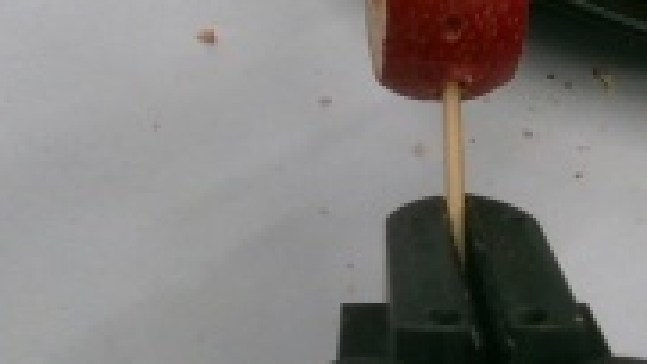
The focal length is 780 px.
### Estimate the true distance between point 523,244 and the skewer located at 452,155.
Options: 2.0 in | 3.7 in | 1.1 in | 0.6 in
0.6 in

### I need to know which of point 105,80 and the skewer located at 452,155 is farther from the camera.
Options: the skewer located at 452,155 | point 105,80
point 105,80

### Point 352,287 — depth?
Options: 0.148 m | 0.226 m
0.148 m

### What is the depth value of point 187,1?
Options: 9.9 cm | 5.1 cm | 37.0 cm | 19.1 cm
19.1 cm

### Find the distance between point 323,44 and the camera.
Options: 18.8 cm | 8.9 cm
18.8 cm

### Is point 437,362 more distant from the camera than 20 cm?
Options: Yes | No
No

